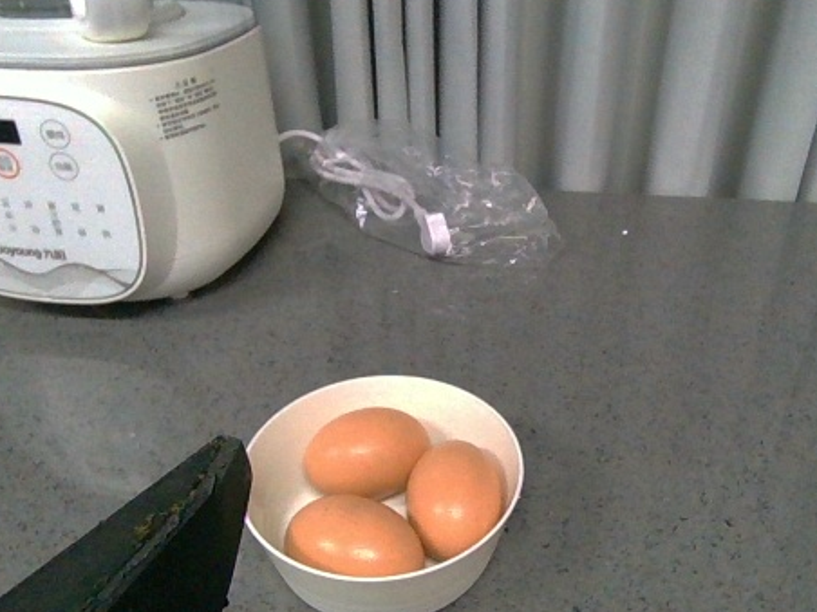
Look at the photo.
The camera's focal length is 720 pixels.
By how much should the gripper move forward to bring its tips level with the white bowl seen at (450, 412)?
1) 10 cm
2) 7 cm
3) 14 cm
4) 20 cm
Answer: 4
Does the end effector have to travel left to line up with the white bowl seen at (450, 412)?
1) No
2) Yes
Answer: 2
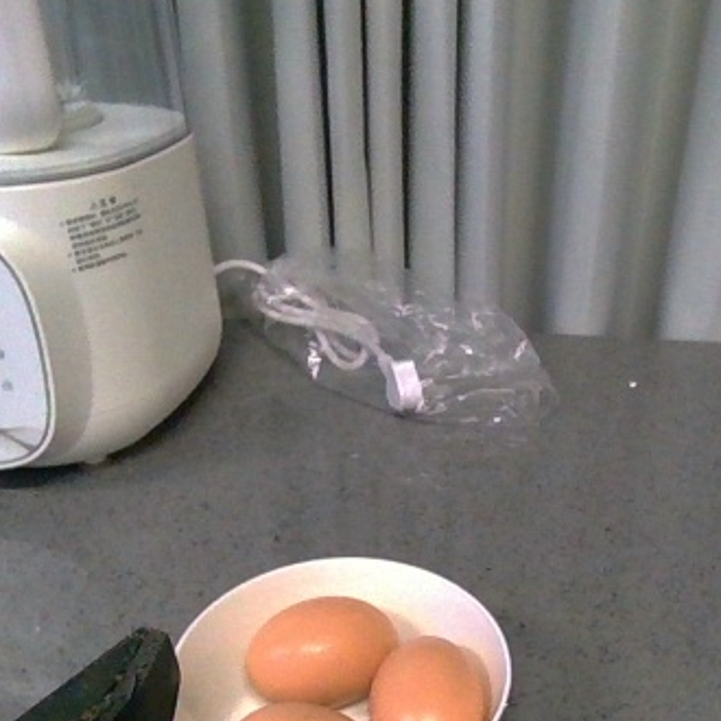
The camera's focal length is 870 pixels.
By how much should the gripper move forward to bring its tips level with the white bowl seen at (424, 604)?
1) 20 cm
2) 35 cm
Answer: 1
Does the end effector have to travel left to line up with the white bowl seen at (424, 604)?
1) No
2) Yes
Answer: 2
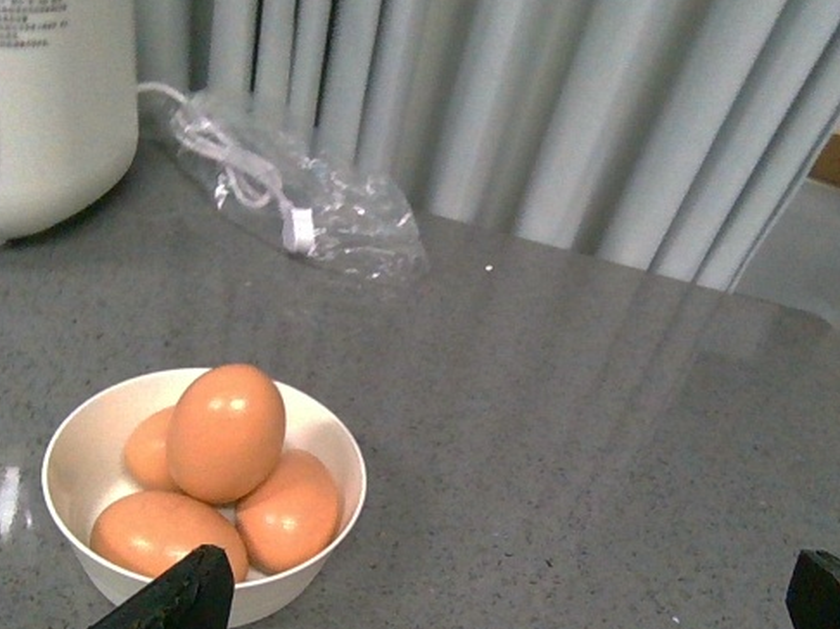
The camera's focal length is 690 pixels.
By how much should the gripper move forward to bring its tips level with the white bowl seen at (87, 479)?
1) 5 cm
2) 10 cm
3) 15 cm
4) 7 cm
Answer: 3
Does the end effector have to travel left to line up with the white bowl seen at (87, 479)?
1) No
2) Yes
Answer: 2
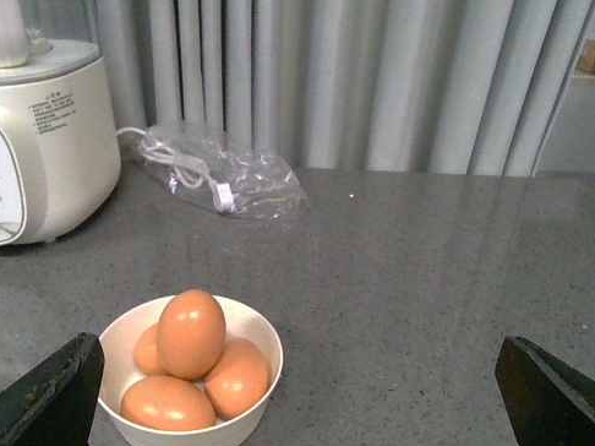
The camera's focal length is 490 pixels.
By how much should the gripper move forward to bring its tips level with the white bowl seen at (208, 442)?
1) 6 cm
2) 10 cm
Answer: 2
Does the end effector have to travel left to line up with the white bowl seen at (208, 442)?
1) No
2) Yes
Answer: 2
